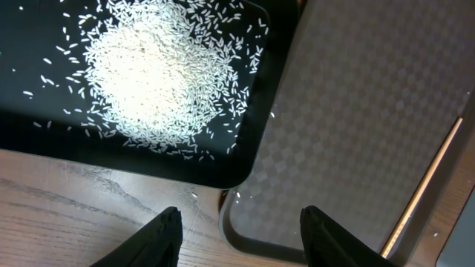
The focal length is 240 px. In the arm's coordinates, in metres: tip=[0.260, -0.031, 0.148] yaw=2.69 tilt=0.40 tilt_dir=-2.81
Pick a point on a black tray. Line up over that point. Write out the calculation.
Black tray: pixel (32, 25)
Going straight down, the gripper lands at: (193, 141)
Error right in the picture ~ -0.125 m
Error up in the picture ~ 0.100 m
Picture right, in the arm's axes = (cos(yaw), sin(yaw)) = (cos(2.69), sin(2.69)) = (-0.900, 0.436)
Picture up, in the arm's axes = (-sin(yaw), cos(yaw)) = (-0.436, -0.900)
Move = error right * picture right + error up * picture up = -0.125 * (-0.900, 0.436) + 0.100 * (-0.436, -0.900) = (0.069, -0.145) m
Target = tip + move = (0.260, -0.031) + (0.069, -0.145) = (0.329, -0.176) m
Length of the move = sqrt(0.069**2 + (-0.145)**2) = 0.161 m
Lined up before the move (within 0.02 m)? 0.161 >= 0.02, so no
